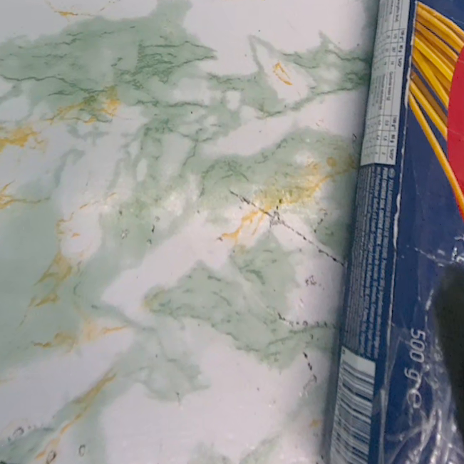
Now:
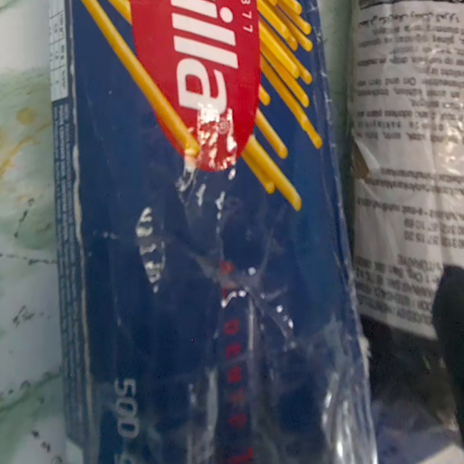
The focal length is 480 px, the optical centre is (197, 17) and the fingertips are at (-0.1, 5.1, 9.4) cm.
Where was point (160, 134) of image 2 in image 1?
[455, 207]
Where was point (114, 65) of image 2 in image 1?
[433, 159]
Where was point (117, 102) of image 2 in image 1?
[432, 180]
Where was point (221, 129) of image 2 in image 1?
out of view
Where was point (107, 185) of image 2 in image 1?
[420, 223]
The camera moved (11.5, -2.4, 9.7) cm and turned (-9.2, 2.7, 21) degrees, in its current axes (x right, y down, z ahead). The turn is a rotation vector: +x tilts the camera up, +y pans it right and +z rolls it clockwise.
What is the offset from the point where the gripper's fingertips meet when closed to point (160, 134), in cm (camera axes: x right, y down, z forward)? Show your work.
In image 1: (455, 207)
Lens distortion: small
Corrected for the turn = (455, 207) rotated by (9.2, -2.7, -21) degrees = (453, 27)
Parallax in x = 453 - 160 = 293 px
Pixels from centre = 453 - 197 = 256 px
Depth = (focal length · move right - pixels from centre · move ahead) / parallax = (480 · 11.5 - 256 · 9.7) / 293 = (5520 - 2483.2) / 293 = 3036.8 / 293 = 10.4 cm
Right of the camera = (x - centre x) · depth / focal length = (160 - 197) · 10.4 / 480 = -0.8 cm
Down from the camera = (y - centre y) · depth / focal length = (134 - 17) · 10.4 / 480 = 2.5 cm
From the fingertips = (right, down, depth) - fingertips = (-0.8, 2.5, 10.4) - (-0.1, 5.1, 9.4) = (-0.7, -2.6, 1.0) cm
Between the fingers? no
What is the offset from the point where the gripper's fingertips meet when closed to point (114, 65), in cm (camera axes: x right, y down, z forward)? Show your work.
In image 1: (433, 159)
Lens distortion: small
Corrected for the turn = (433, 159) rotated by (9.2, -2.7, -21) degrees = (422, -7)
Parallax in x = 422 - 114 = 308 px
Pixels from centre = 422 - 197 = 225 px
Depth = (focal length · move right - pixels from centre · move ahead) / parallax = (480 · 11.5 - 225 · 9.7) / 308 = (5520 - 2182.5) / 308 = 3337.5 / 308 = 10.8 cm
Right of the camera = (x - centre x) · depth / focal length = (114 - 197) · 10.8 / 480 = -1.9 cm
Down from the camera = (y - centre y) · depth / focal length = (65 - 17) · 10.8 / 480 = 1.1 cm
From the fingertips = (right, down, depth) - fingertips = (-1.9, 1.1, 10.8) - (-0.1, 5.1, 9.4) = (-1.8, -4.0, 1.4) cm
Between the fingers? no
